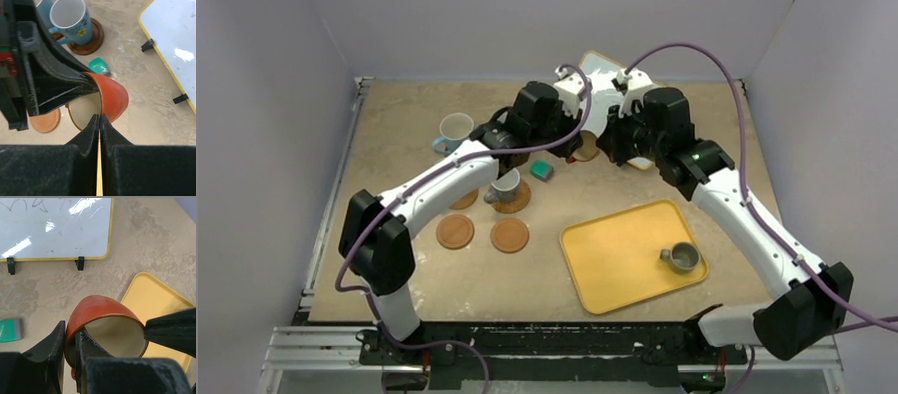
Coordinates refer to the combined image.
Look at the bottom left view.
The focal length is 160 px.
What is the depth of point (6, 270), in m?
0.35
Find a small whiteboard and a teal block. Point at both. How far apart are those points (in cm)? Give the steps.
Small whiteboard: pixel (33, 226), depth ≈ 31.1 cm
Teal block: pixel (7, 330), depth ≈ 30.6 cm
Gap across the image ≈ 20.9 cm
Depth gap = 31.1 - 30.6 = 0.5 cm
Distance = sqrt(gap across the image^2 + depth gap^2) = sqrt(20.9^2 + 0.5^2) = 20.9 cm
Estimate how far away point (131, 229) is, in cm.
42.9
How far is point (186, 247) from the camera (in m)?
0.46
